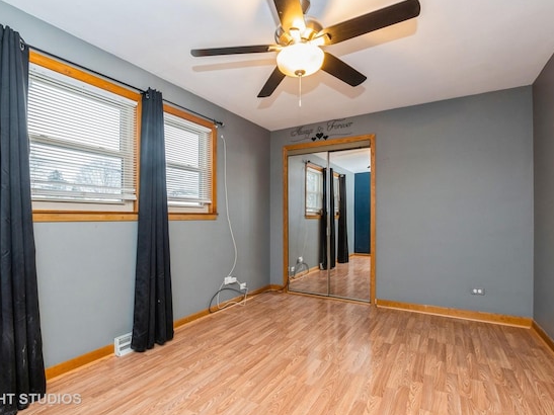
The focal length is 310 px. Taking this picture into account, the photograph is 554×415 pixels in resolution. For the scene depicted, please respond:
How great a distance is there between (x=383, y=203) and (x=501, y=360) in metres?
2.06

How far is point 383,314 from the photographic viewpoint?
3.82 meters

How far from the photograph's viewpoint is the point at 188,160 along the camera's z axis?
11.2 feet

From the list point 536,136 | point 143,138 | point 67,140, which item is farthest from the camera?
point 536,136

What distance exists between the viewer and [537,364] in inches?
101

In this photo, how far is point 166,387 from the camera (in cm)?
211

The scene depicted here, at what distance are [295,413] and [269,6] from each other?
2.59 m

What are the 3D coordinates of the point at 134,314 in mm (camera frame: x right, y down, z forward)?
(-1269, 947, 2657)

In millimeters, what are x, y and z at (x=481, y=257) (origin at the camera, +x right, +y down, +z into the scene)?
(2316, 569, 3614)

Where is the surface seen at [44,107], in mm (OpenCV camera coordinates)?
(-1686, -721, 2120)

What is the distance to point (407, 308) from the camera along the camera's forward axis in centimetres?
396

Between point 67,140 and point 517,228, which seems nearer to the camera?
point 67,140

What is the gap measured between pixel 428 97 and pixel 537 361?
2.79 metres

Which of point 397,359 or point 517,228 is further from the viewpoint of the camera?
point 517,228

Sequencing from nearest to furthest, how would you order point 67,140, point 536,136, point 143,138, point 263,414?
point 263,414, point 67,140, point 143,138, point 536,136

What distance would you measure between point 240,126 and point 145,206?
2064 millimetres

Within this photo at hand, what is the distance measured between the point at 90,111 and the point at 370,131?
3.34 m

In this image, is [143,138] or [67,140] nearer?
[67,140]

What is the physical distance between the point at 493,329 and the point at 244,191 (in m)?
3.27

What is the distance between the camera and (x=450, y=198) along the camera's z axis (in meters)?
3.78

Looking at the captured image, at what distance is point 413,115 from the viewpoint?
13.0 ft

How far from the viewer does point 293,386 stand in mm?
2174

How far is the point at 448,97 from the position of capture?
3.72 m
